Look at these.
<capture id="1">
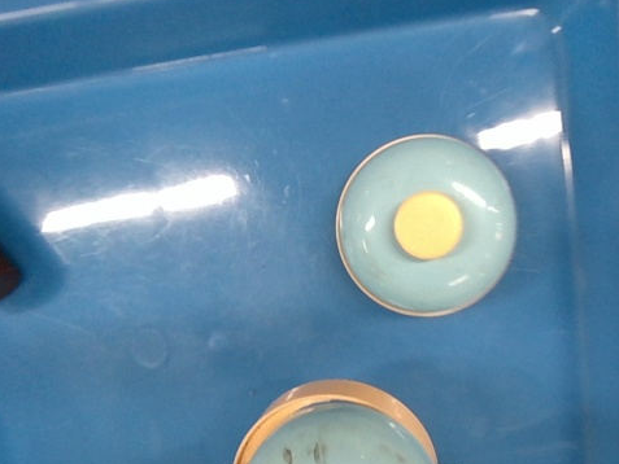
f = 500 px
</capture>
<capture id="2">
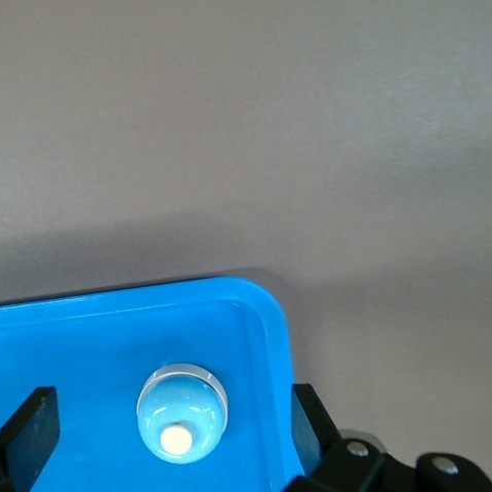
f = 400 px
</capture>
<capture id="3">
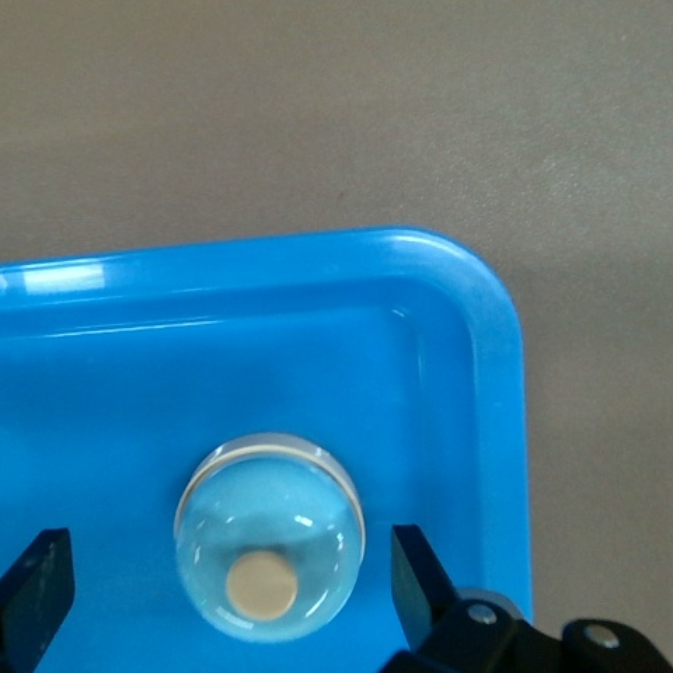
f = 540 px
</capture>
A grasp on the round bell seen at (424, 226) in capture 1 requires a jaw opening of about 5.8 cm.
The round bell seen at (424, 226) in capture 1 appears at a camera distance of 14.6 cm.
